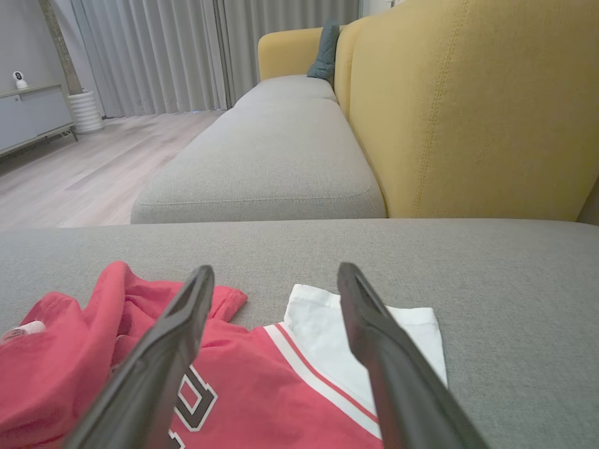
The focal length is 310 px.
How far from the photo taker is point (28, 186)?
175.6cm

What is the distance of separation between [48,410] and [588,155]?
2.349ft

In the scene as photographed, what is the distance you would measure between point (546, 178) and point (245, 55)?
11.633ft

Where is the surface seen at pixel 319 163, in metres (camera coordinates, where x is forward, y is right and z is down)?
(0.715, 0.044, -0.137)

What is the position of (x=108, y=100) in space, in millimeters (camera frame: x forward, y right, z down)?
(3627, -2319, -1524)

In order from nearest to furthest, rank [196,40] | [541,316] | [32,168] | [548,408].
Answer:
1. [548,408]
2. [541,316]
3. [32,168]
4. [196,40]

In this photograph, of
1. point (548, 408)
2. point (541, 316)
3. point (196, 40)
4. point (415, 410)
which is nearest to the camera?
point (415, 410)

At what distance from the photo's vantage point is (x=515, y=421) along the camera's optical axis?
0.199m

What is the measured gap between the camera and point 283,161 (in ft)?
2.370

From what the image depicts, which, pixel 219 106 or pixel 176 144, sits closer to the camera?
pixel 176 144

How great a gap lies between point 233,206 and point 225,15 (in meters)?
3.441

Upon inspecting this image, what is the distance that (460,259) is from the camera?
1.161 ft

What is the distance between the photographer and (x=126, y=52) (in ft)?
11.129

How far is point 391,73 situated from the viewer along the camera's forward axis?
686mm

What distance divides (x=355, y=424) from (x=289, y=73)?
9.218ft

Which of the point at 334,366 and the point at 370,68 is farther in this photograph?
the point at 370,68

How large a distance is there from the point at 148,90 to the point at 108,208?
2768 millimetres

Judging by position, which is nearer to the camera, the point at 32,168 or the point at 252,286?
the point at 252,286

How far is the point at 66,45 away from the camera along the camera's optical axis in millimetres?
2992

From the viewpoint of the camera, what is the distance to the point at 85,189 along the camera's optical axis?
5.406 ft

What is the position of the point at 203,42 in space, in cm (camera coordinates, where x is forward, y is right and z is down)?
(334.8, -103.3, -196.4)

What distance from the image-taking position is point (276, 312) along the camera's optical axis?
282 mm

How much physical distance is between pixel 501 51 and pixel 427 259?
314mm
